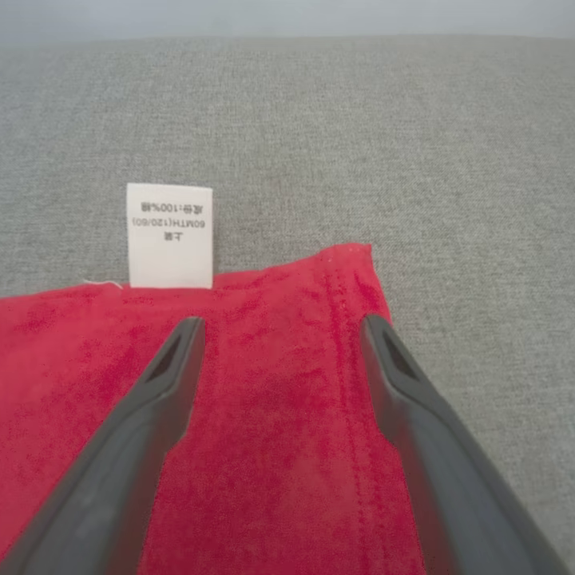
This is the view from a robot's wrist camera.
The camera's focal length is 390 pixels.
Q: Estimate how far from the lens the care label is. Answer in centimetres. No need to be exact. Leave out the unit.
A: 12
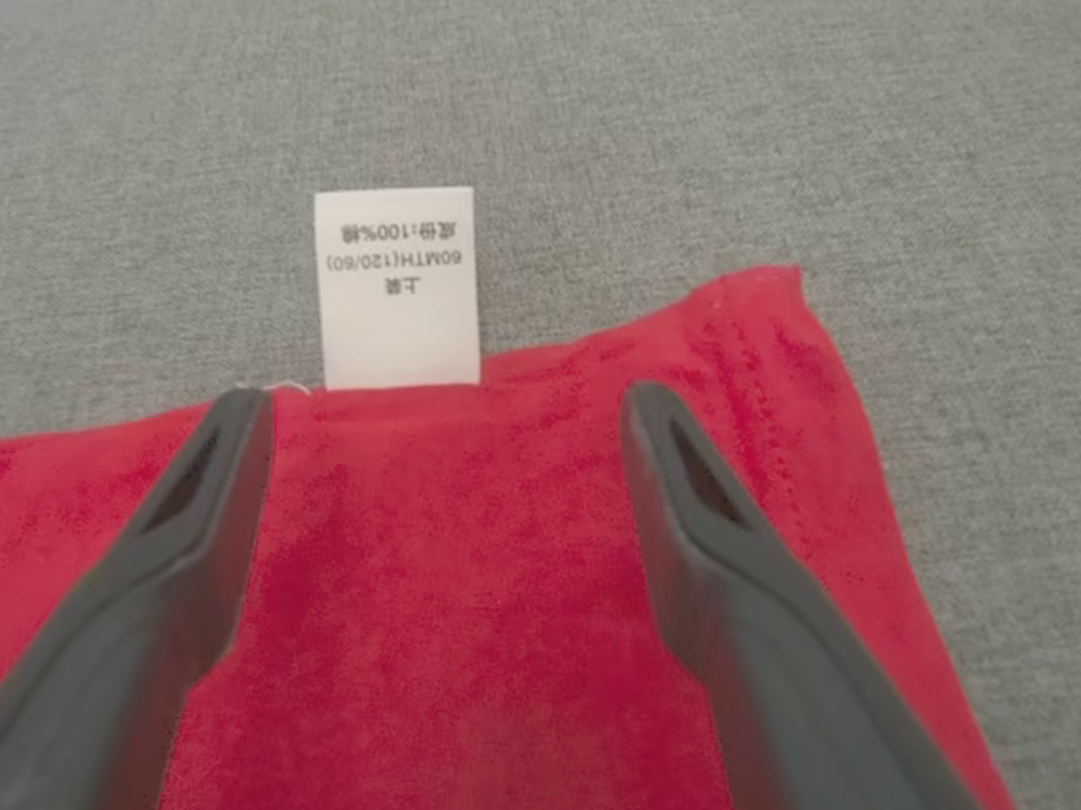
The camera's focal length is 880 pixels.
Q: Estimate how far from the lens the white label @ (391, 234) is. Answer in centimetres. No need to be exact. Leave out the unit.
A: 14
